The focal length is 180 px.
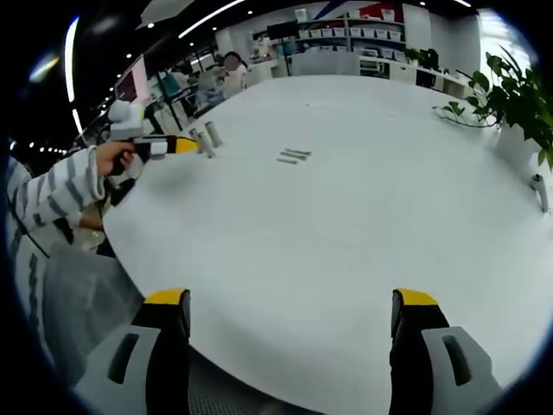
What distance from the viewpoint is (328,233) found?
200mm

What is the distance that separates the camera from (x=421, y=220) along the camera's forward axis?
0.181 metres

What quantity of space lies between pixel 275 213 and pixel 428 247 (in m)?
0.193

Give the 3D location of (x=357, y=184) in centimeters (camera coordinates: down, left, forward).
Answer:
(-3.7, -9.9, 23.8)

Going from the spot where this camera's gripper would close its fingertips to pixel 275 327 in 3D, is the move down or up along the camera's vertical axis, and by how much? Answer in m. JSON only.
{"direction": "down", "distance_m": 0.046}

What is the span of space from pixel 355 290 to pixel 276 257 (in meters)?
0.089

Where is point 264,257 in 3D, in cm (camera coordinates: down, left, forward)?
(5.0, 2.3, 19.6)

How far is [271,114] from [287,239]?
0.403 m

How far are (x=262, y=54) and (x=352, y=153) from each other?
470.6 centimetres

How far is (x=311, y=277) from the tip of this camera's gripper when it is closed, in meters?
0.052

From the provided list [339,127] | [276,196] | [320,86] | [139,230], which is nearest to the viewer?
[276,196]

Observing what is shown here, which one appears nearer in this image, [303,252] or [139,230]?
[303,252]

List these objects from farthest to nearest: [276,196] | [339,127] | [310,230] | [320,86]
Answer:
1. [320,86]
2. [339,127]
3. [276,196]
4. [310,230]

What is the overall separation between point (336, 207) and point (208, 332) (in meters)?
0.206

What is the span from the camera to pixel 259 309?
16.0cm

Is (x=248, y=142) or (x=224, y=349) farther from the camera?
(x=248, y=142)

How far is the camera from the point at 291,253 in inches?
7.60

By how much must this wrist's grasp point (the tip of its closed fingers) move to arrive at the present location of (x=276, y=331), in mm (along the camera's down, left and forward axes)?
(49, 12, 18)

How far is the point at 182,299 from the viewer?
0.204ft

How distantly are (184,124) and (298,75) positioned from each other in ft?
5.142

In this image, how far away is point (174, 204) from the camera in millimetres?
294

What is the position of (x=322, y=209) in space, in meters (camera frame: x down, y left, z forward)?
(-0.002, -0.046, 0.223)

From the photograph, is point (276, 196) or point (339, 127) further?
point (339, 127)

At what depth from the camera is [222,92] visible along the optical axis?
180.2cm

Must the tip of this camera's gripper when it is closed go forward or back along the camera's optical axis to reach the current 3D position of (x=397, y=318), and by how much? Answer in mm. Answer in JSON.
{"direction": "back", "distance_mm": 65}

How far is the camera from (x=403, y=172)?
0.774ft

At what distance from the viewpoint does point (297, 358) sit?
0.404ft
